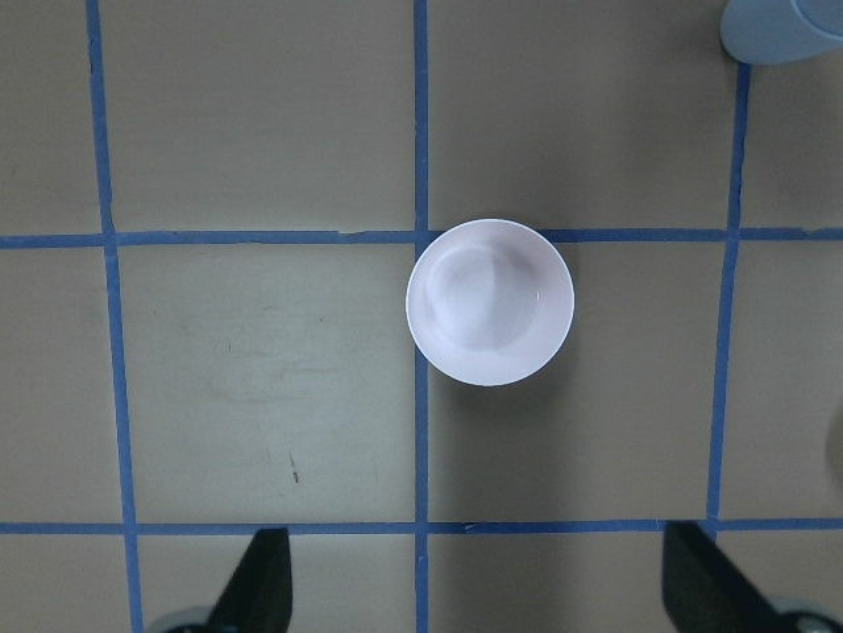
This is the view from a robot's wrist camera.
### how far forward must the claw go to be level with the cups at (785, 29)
For the fingertips to be even with the cups at (785, 29), the arm must advance 24.6 centimeters.

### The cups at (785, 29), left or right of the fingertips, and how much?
The left-right offset of the cups at (785, 29) with respect to the end effector is 21.6 centimeters right.

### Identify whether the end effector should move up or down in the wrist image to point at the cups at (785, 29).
To face the cups at (785, 29) head-on, the arm should shift in its camera frame up.

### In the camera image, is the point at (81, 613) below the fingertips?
Yes.

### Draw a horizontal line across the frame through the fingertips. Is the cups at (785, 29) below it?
No.

